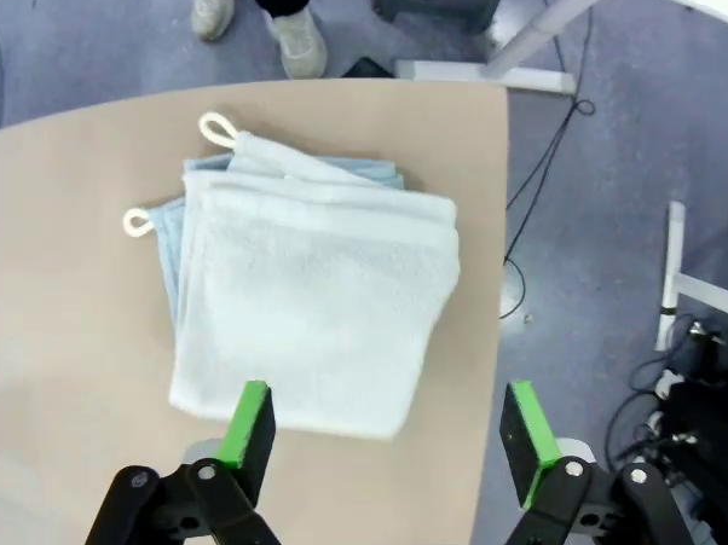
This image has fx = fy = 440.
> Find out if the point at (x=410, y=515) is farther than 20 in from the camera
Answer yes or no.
no
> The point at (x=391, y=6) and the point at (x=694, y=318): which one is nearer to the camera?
the point at (x=391, y=6)
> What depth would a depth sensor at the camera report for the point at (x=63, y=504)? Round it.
15 in
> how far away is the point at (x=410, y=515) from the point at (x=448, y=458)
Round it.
3 in
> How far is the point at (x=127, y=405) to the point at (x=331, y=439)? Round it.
8 in
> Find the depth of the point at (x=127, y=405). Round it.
14 in
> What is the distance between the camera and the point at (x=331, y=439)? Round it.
14 in
